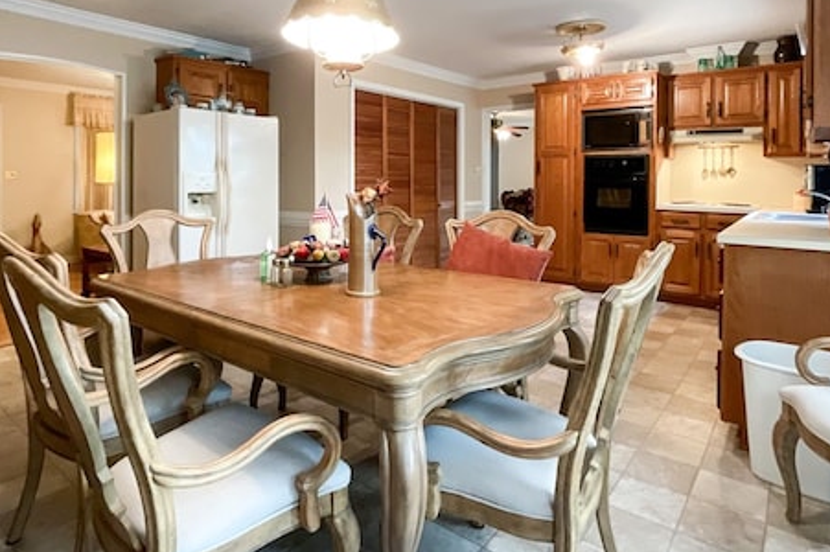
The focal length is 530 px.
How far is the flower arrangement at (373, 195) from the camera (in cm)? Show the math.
Opposite edges: (356, 200), (390, 184)
Actual size ≈ 12.2 cm
Size in pixels = √((390 - 356)² + (200 - 184)²) = 38 px
Distance = focal length · actual size / size in pixels = 530 · 12.2 / 38 = 170.2 cm
